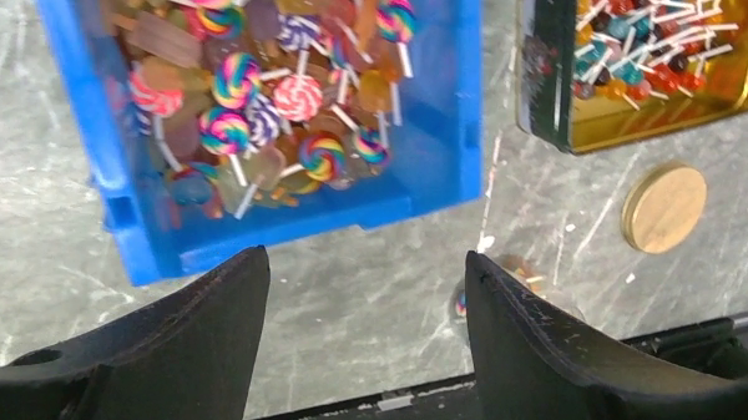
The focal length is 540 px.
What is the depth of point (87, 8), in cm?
18.4
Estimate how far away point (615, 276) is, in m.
0.487
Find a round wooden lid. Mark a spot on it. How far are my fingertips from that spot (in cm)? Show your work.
Where the fingertips would meet: at (365, 261), depth ≈ 14.9 cm
Round wooden lid: at (666, 197), depth ≈ 45.3 cm
Forward = object depth - fingertip depth = 45.3 - 14.9 = 30.4 cm
Right of the fingertips ≈ 24.2 cm
Down from the fingertips ≈ -1.8 cm
Total distance = sqrt(forward^2 + right^2 + down^2) = sqrt(30.4^2 + 24.2^2 + (-1.8)^2) = 38.9 cm
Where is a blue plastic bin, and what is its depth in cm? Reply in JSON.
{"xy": [430, 181], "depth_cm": 27.2}
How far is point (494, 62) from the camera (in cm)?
35.2
